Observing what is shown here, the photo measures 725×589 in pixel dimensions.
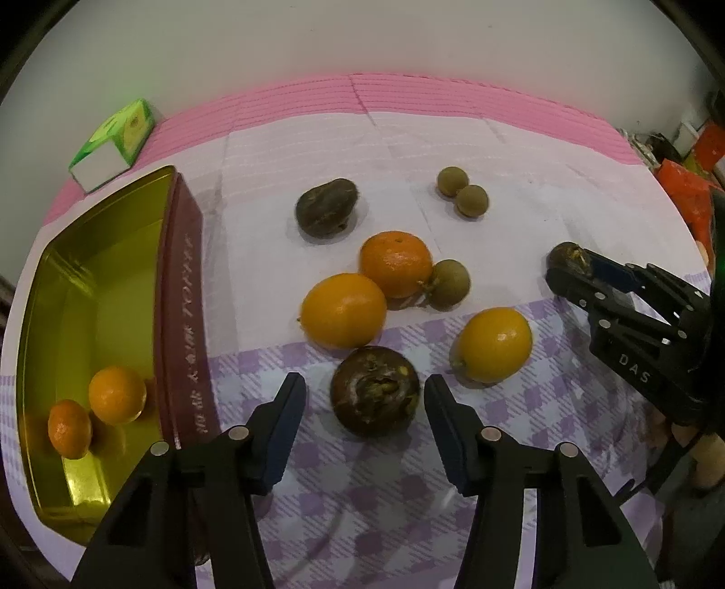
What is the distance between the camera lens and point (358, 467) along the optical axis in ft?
0.389

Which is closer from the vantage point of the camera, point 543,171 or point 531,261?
point 531,261

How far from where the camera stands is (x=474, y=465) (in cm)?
6.5

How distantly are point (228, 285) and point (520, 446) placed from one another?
0.559ft

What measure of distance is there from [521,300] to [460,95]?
327 millimetres

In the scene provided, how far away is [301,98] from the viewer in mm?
272

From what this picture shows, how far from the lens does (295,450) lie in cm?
12.1

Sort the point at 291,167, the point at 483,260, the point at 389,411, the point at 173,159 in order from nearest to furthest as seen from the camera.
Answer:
the point at 389,411 < the point at 483,260 < the point at 291,167 < the point at 173,159

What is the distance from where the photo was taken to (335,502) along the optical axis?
11.0 centimetres

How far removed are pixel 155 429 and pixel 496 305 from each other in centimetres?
22.1

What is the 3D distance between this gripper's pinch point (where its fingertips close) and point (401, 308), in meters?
0.047

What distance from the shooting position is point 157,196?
0.520 feet

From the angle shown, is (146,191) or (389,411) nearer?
(389,411)

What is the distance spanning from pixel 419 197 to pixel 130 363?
23.6 cm

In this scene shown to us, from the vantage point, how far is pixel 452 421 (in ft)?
0.269

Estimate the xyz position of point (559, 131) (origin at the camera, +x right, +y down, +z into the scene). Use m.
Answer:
(0.309, -0.275, 0.289)

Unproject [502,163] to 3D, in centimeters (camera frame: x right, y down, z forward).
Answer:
(13.7, -14.0, 22.3)

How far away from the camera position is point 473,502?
0.109m

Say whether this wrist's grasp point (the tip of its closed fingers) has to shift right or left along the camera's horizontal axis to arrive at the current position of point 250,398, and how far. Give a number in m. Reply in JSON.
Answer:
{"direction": "left", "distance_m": 0.058}

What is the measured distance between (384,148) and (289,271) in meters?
0.148

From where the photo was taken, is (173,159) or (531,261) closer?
(531,261)

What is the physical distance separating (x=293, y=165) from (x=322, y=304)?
0.496 ft

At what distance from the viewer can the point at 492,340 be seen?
0.116 meters

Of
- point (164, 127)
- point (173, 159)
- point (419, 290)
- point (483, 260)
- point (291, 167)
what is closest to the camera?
point (419, 290)

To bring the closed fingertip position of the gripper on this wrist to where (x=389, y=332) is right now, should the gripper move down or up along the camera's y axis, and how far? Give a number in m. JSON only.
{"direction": "up", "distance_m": 0.021}

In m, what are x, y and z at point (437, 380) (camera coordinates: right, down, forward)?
(0.030, 0.029, 0.105)

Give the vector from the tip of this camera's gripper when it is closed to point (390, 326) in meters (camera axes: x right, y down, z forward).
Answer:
(0.015, -0.024, 0.020)
